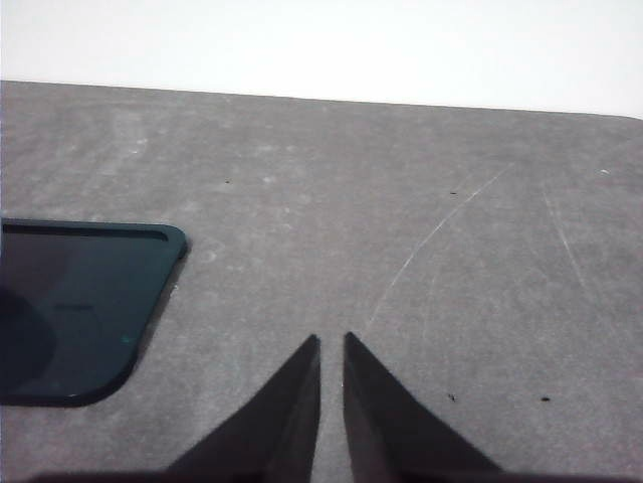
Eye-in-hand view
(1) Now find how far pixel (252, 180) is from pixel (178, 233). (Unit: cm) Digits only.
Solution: 12.2
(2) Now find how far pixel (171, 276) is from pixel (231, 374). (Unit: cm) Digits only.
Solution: 10.3
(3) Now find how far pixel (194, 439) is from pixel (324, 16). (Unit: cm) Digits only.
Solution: 58.3
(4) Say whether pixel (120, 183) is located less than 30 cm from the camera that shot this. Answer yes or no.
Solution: No.
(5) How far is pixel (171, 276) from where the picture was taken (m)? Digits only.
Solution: 0.326
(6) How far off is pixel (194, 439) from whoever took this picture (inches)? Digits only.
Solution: 8.8
